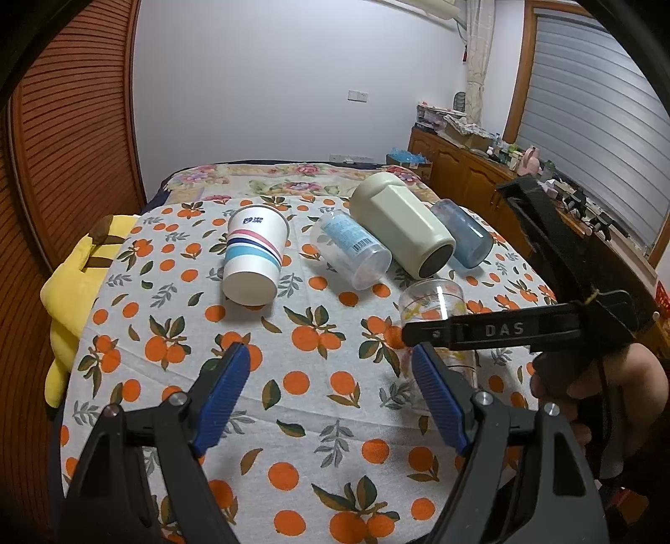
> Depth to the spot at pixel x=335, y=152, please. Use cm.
209.0 centimetres.
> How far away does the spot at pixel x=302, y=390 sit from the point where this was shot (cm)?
18.5 centimetres.
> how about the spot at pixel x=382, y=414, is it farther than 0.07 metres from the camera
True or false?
True.
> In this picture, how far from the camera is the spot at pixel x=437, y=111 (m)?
1.688 metres.
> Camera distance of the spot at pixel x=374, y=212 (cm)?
30.7 centimetres.
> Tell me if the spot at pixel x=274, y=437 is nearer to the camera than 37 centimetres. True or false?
True.
